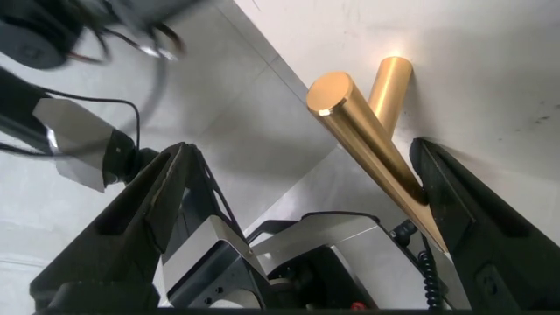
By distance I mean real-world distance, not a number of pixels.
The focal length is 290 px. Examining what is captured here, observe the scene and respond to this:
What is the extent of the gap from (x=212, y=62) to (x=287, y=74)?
184 mm

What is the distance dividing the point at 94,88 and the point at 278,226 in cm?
52.3

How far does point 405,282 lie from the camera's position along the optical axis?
0.56m

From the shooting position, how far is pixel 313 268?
631mm

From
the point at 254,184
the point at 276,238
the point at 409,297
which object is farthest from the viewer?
the point at 254,184

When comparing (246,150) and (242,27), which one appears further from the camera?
(246,150)

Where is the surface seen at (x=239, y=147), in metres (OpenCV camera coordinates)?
(-0.107, -0.026, 0.813)

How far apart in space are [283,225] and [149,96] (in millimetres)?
440

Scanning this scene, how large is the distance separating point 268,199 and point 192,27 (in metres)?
0.62

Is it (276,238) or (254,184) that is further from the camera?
(254,184)

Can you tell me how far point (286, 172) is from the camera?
948 millimetres

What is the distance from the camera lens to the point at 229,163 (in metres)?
0.85

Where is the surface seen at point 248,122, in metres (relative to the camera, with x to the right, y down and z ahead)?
(-0.077, -0.090, 0.764)

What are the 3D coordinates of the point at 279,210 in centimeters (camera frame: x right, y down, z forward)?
(0.9, 19.2, 102.2)

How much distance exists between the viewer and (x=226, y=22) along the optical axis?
0.58m

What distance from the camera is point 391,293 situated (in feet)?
1.84

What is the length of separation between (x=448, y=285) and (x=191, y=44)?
731mm

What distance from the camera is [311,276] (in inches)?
24.62

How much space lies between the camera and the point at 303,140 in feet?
2.85

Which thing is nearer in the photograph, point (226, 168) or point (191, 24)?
point (191, 24)

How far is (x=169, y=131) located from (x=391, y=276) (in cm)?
60.3

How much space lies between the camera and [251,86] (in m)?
0.69

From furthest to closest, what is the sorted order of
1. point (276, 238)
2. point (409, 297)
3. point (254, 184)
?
point (254, 184) → point (276, 238) → point (409, 297)
